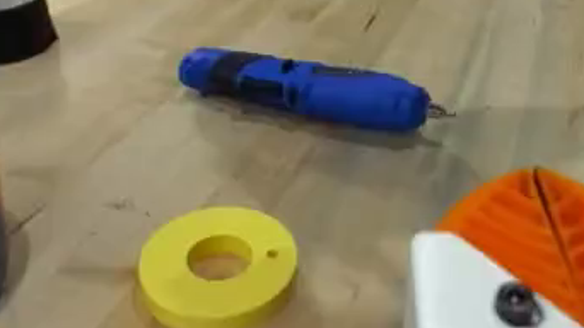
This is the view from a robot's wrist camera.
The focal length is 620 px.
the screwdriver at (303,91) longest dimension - 212mm.
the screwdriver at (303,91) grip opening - 43mm.
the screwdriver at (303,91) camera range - 489mm.
